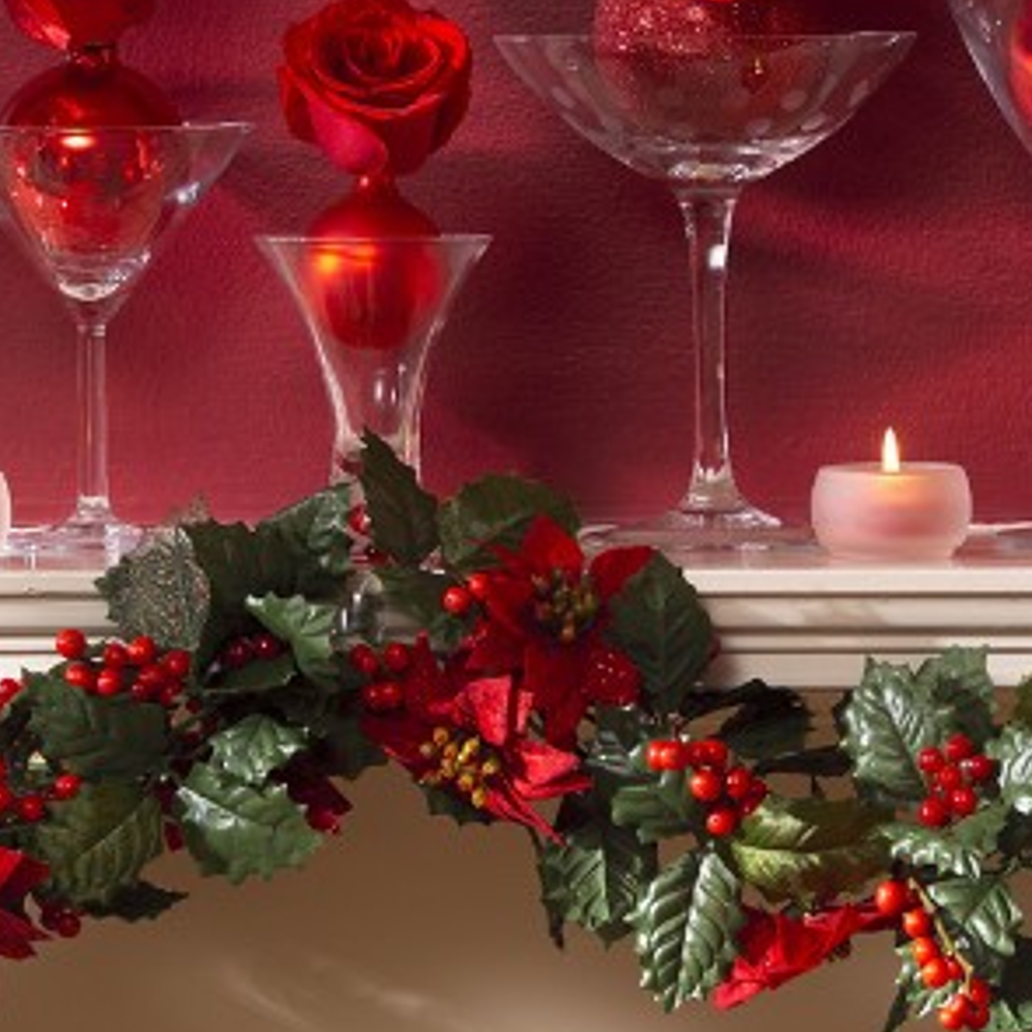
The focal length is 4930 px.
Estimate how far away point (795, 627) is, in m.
1.54
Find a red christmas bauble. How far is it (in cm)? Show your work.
Position in the image: (690, 43)
Opposite edges: (599, 1), (781, 89)
Size in pixels = √((781 − 599)² + (89 − 1)²) = 202 px
True size ≈ 6.5 cm
Distance = focal length × true size ÷ size in pixels = 4930 × 6.5 ÷ 202 = 158.6 cm
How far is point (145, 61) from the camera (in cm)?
168.2
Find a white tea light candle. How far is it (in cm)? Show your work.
Position in the image: (893, 509)
Opposite edges: (813, 505), (970, 509)
Size in pixels = √((970 − 813)² + (509 − 505)²) = 157 px
True size ≈ 5.0 cm
Distance = focal length × true size ÷ size in pixels = 4930 × 5.0 ÷ 157 = 157.0 cm
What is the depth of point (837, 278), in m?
1.69
